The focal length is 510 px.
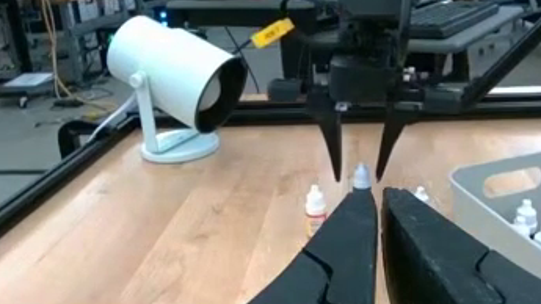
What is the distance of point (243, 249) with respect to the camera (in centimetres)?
46.2

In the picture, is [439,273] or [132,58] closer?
[439,273]

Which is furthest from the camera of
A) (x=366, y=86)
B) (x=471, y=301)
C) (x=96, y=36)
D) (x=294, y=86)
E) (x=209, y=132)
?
(x=96, y=36)

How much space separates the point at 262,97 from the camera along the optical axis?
0.84 meters

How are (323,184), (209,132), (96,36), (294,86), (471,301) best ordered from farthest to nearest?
(96,36)
(209,132)
(323,184)
(294,86)
(471,301)

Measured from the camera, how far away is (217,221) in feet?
1.69

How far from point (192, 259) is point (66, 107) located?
3.22 meters

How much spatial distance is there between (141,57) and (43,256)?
0.25m

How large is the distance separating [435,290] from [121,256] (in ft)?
1.44

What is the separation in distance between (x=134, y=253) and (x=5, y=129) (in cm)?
298.4

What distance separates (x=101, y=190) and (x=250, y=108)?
26.9 centimetres

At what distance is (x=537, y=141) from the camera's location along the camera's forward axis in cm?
59.5

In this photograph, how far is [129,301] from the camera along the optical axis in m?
0.41

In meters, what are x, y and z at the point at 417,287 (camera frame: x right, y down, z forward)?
(0.023, 0.021, 0.079)

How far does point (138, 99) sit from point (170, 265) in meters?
0.24

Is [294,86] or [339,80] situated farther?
[294,86]

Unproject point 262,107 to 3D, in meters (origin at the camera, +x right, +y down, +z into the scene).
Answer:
(-0.010, -0.070, 0.791)

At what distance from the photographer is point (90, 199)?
586 mm

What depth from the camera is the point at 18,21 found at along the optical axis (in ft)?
11.94

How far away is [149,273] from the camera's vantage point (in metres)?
0.44

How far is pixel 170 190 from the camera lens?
589 millimetres

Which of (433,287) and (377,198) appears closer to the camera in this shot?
(433,287)

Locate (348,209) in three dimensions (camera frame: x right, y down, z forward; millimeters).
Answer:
(15, 10, 94)
